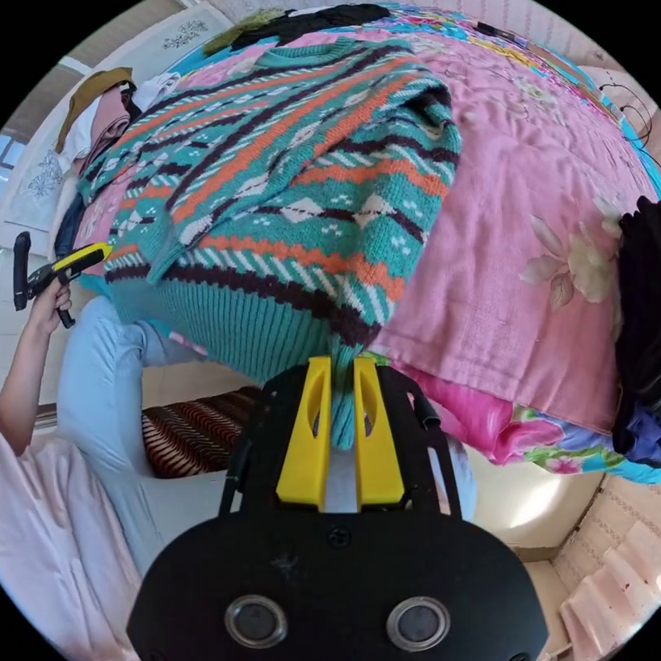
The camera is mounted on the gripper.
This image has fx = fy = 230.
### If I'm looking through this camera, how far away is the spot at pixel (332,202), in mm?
Approximately 171 millimeters.

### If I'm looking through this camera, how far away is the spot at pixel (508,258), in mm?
Approximately 143 millimeters.

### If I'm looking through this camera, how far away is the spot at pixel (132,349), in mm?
Approximately 337 millimeters.

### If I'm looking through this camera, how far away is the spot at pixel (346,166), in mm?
Approximately 170 millimeters.

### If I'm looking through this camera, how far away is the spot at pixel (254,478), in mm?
Approximately 58 millimeters.

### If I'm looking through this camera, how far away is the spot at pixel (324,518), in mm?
Approximately 43 millimeters.

